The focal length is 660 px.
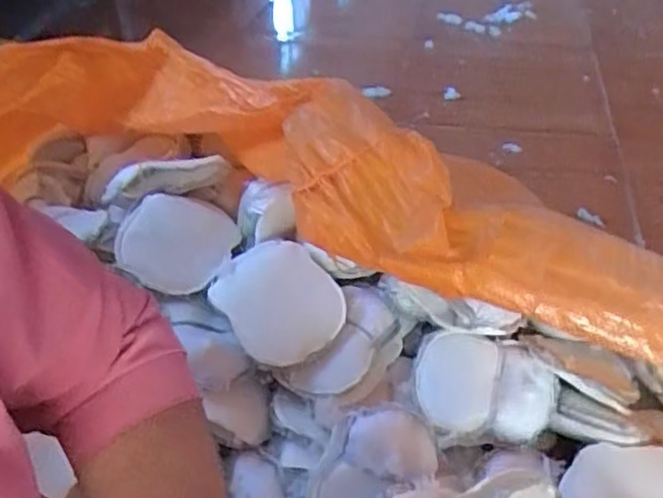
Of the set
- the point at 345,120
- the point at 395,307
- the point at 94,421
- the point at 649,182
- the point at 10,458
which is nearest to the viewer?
the point at 10,458

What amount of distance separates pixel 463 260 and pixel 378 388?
42.4 cm

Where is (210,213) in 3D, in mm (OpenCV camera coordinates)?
(-167, -49, 924)

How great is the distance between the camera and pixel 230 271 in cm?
87.5

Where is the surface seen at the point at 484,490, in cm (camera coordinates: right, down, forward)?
(17.0, 26.8, 72.6)

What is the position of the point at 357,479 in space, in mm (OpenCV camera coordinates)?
(31, 267, 768)

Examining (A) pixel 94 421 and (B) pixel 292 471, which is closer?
(A) pixel 94 421

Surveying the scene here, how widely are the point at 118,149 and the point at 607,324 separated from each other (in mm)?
850

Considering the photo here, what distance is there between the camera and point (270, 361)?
83.2cm

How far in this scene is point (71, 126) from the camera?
1.09 meters

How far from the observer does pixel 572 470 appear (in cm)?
81.2

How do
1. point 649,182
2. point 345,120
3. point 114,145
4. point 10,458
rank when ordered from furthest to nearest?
point 649,182 > point 114,145 > point 345,120 > point 10,458

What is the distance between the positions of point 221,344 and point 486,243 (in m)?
0.47

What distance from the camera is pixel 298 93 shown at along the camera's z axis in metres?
0.82

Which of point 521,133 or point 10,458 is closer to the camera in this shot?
point 10,458

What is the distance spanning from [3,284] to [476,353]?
668mm

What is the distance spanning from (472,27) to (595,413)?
158.7 cm

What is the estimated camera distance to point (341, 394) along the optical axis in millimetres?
824

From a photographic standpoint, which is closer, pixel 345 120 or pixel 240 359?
pixel 345 120

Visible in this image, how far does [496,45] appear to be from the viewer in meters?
2.05

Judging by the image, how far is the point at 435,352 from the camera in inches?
33.87

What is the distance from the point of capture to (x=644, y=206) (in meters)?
1.64

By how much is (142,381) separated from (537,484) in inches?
20.25
